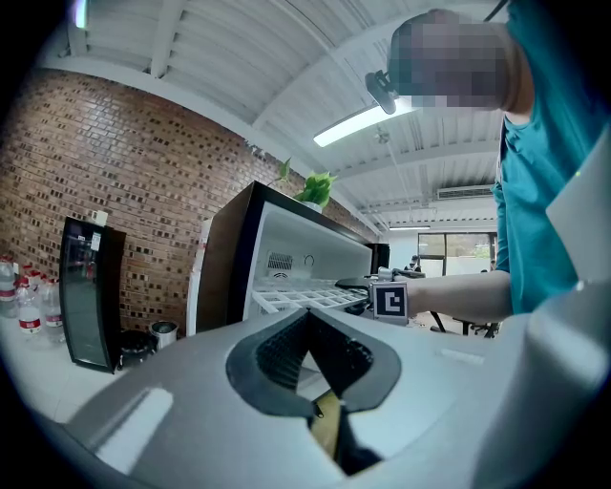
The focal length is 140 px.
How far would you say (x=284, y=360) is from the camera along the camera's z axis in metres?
0.074

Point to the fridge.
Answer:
(234, 259)

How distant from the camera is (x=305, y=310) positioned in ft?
0.318

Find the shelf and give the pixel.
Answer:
(291,299)

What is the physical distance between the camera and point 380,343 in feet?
0.187

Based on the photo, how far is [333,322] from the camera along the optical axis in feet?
0.265

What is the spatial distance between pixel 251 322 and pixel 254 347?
24mm

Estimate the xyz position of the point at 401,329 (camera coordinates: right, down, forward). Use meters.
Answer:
(0.053, 0.050, 0.066)

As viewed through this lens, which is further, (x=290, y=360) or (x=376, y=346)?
(x=290, y=360)

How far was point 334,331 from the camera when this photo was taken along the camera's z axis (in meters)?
0.075

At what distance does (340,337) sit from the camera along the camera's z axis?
70mm

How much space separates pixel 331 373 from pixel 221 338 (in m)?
0.074

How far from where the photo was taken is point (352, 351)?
6.2 centimetres

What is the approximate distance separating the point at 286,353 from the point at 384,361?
0.058 metres

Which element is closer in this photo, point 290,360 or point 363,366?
point 363,366

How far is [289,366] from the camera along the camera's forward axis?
7.8cm

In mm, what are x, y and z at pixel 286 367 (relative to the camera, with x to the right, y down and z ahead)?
(-13, 81, 75)
